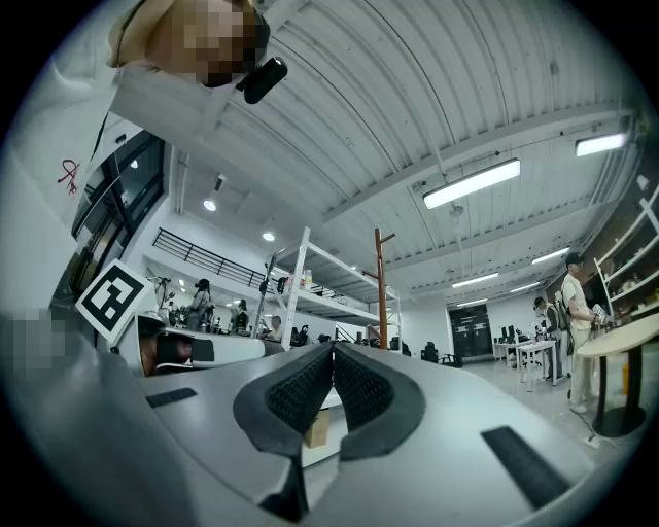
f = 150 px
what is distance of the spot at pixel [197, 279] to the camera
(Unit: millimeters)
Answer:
5008 mm or so.
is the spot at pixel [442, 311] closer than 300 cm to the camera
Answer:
No.
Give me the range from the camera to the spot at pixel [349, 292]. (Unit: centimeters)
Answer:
Somewhere near 238.3 cm.
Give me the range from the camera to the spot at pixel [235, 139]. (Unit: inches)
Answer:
Around 52.7 in.
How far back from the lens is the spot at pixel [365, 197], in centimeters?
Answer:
Roughly 184.4 cm.
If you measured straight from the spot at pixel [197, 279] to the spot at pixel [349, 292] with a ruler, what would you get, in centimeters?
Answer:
About 620.8 cm.
